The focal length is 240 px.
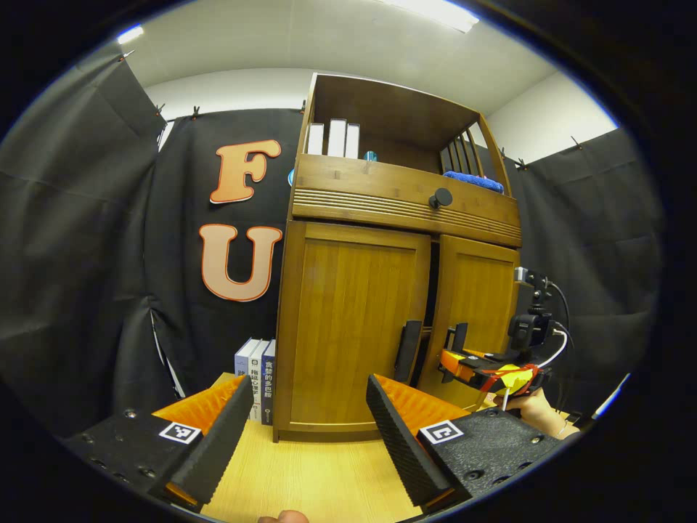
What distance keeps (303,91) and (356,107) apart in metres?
0.519

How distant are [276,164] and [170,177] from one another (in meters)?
0.460

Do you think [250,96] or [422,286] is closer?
[422,286]

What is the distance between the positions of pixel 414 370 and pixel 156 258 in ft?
3.086

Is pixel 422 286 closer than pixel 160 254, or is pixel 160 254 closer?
pixel 422 286

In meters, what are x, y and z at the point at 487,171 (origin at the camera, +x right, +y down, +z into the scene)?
(0.723, -0.509, 0.940)

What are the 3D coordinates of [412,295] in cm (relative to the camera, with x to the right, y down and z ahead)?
(12.6, 7.3, 43.5)

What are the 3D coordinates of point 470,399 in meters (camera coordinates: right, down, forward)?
(0.343, 0.403, 0.449)

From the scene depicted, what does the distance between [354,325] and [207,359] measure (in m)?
0.758

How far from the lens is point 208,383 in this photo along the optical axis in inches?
30.08

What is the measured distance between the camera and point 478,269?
0.444 m

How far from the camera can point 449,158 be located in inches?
31.51

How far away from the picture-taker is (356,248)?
0.415 m

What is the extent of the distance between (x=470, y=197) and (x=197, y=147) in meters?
1.044

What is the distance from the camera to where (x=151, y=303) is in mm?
643

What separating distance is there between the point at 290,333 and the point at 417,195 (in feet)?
1.254

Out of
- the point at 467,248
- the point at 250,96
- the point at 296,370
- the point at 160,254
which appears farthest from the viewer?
the point at 250,96

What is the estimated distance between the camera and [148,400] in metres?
0.489

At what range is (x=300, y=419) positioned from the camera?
0.394 meters

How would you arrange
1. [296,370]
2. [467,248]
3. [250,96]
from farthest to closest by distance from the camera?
1. [250,96]
2. [467,248]
3. [296,370]

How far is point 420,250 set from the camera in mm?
437

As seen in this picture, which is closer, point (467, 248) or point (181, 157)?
point (467, 248)

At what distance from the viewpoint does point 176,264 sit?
2.362 feet
